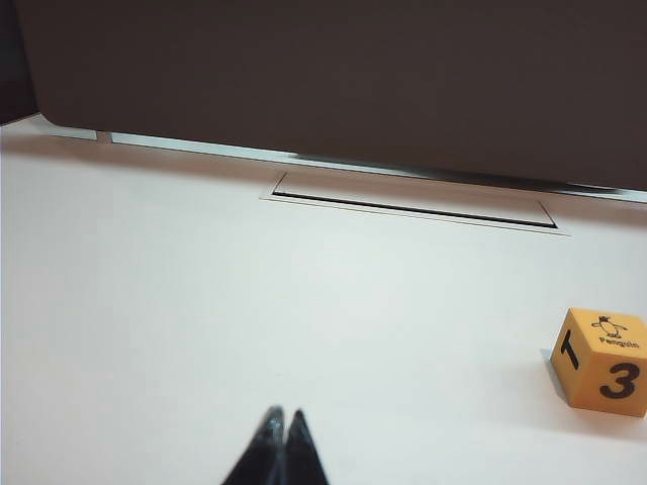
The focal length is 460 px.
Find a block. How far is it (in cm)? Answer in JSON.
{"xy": [598, 359], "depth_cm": 30.2}
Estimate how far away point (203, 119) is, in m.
0.714
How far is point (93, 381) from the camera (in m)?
0.314
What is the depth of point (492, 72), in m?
0.622
